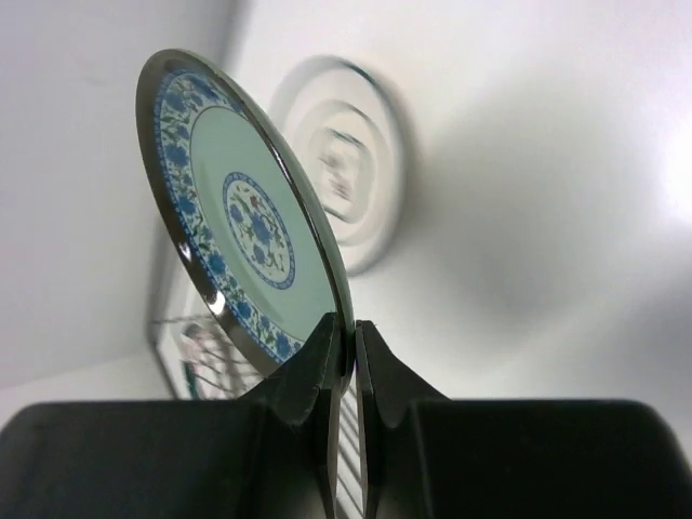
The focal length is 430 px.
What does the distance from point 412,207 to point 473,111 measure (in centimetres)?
8.9

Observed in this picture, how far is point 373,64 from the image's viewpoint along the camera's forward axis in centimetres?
36.3

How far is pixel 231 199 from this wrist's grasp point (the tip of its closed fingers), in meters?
0.079

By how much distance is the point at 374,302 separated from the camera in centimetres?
40.9

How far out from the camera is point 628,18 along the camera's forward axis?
22.5cm

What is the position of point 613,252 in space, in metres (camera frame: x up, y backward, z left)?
(0.007, -0.248, -0.152)

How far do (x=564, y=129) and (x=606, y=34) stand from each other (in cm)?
5.3

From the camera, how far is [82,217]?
69.8 cm

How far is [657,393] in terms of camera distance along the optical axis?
9.54 inches

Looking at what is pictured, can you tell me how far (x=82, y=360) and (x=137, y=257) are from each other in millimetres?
364

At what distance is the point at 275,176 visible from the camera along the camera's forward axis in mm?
153

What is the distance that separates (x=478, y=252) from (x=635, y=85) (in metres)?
0.138

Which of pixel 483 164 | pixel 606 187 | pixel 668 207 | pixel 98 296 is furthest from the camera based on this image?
pixel 98 296

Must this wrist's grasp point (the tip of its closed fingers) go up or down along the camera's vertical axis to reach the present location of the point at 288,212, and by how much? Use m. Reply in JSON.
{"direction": "up", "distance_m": 0.041}

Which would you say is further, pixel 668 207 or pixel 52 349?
pixel 52 349

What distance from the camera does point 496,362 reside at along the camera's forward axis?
0.320 meters

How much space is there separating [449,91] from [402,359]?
0.761ft

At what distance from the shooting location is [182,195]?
20.5 centimetres

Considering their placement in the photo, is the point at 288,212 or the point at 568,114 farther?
the point at 568,114

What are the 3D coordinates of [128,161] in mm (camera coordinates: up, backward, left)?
(162, -662, 354)

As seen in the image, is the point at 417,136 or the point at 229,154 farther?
the point at 417,136

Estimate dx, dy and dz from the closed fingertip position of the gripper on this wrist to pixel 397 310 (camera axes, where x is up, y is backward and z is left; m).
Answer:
(-0.021, -0.241, -0.042)

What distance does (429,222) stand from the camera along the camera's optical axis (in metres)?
0.345

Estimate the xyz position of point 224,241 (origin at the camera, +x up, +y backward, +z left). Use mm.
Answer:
(11, -207, 63)

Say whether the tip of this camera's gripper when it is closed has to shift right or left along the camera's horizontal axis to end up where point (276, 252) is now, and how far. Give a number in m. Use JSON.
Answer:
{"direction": "left", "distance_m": 0.029}

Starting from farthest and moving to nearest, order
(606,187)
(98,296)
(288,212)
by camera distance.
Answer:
(98,296) → (606,187) → (288,212)

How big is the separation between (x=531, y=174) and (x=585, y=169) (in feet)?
0.110
